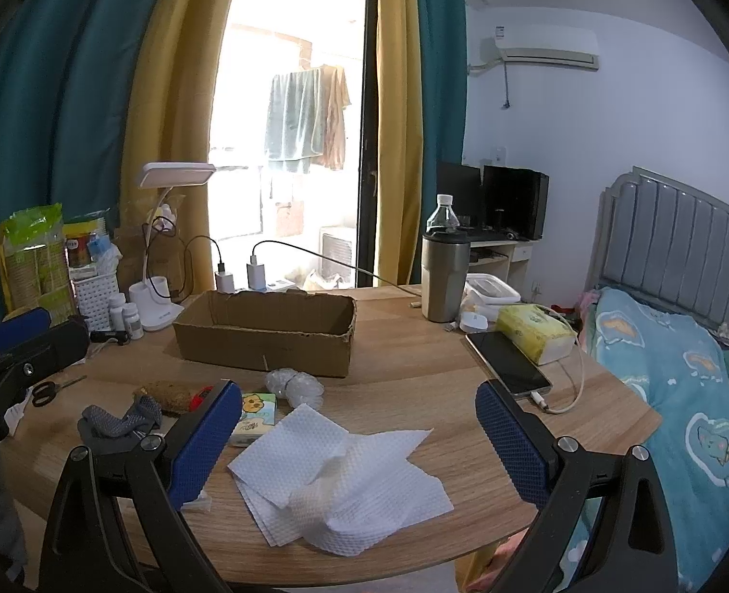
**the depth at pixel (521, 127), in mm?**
1707

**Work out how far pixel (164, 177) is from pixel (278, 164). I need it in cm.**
157

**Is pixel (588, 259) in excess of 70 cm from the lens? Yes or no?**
yes

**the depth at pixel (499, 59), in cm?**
156

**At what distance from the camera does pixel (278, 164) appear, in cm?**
173

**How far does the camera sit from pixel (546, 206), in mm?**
1662

